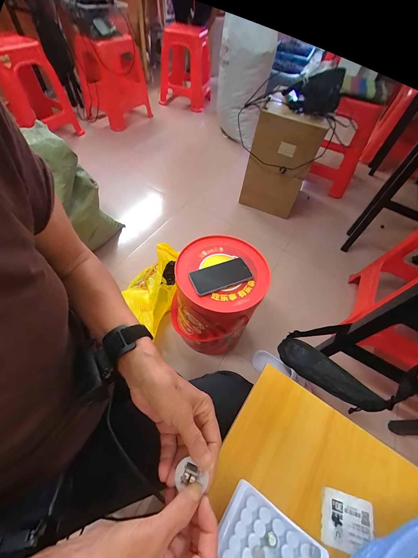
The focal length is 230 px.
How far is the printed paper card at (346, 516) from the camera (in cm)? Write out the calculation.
Endpoints: (346, 493), (347, 554)
Real size ~ 6.8 cm
Size in the image = sqrt((347 - 346)**2 + (554 - 493)**2) = 61 px
Depth = focal length * real size / size in the image = 230 * 6.8 / 61 = 25.6 cm
